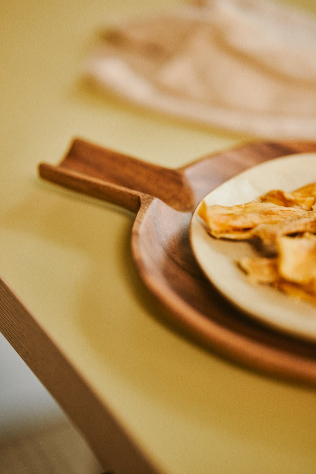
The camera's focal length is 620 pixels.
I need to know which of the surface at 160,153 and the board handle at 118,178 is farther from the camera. surface at 160,153
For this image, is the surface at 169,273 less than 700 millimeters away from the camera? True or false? true
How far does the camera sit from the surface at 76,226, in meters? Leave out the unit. 0.423
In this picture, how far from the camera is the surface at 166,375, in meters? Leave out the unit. 0.329
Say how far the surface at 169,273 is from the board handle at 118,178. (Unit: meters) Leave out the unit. 0.115
